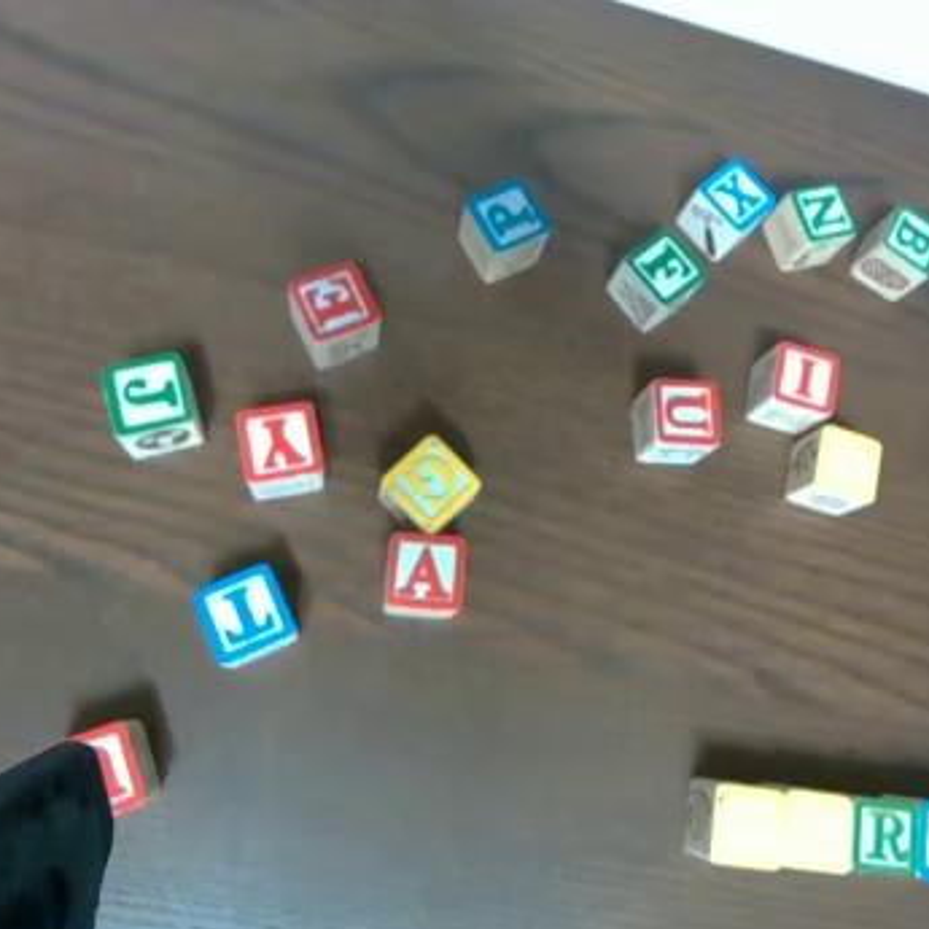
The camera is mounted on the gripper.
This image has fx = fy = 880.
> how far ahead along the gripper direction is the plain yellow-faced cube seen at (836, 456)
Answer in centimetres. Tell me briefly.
29 centimeters from the fingertips.
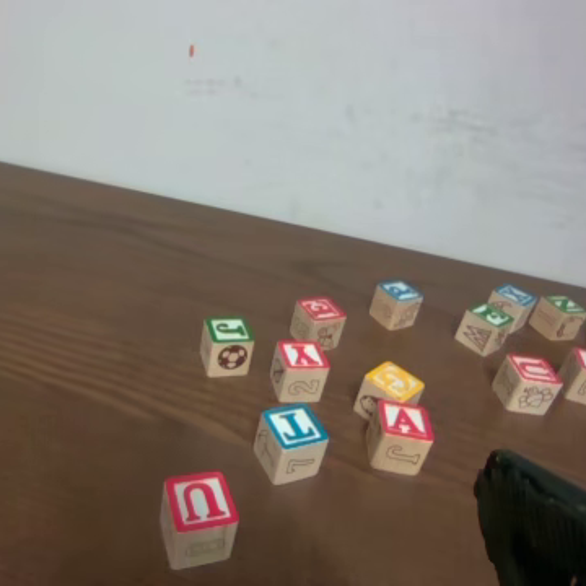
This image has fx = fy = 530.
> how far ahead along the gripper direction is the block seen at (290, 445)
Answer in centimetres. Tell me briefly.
15 centimeters from the fingertips.
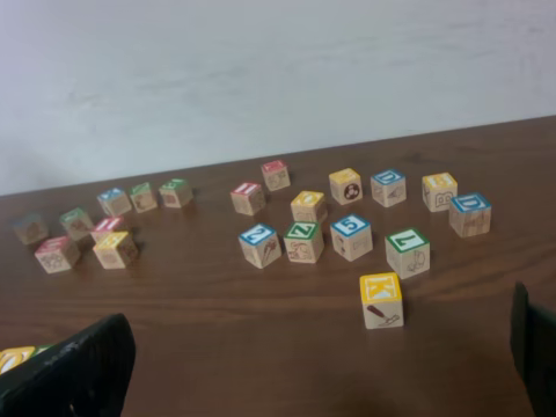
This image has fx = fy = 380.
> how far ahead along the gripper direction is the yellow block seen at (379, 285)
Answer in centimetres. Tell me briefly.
17 centimeters from the fingertips.
